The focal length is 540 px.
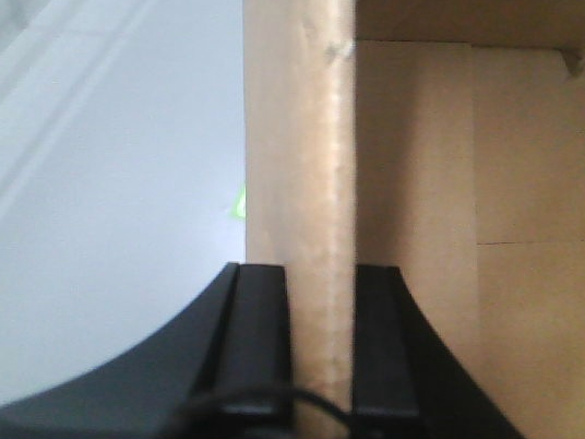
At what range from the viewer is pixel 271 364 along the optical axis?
82 millimetres

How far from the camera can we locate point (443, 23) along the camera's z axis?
302 millimetres

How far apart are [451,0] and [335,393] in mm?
249

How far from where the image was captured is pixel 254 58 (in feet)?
0.569

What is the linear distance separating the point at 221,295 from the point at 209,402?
0.098 feet

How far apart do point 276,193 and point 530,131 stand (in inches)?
11.00

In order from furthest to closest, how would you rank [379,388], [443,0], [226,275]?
1. [443,0]
2. [226,275]
3. [379,388]

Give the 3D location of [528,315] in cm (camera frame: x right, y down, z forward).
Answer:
(14.8, 6.0, 34.4)

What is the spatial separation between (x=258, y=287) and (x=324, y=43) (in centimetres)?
4.6

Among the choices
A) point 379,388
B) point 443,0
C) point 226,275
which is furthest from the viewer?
point 443,0

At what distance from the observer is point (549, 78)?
1.153 feet

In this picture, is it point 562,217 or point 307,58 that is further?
point 562,217

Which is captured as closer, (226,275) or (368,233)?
(226,275)

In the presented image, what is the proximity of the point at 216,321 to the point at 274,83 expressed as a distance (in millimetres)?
61

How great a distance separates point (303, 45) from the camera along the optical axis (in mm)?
98

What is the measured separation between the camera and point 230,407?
0.072m

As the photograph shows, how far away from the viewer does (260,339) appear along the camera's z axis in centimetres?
8.7

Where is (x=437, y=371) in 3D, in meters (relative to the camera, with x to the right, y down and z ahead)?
(0.021, 0.022, 0.081)

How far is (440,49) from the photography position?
0.335 m

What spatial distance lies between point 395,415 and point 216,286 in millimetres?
43

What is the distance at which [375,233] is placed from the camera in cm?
32.4

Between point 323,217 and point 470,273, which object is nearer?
point 323,217

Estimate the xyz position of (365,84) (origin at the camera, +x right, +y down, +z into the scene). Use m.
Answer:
(0.044, -0.082, 0.325)
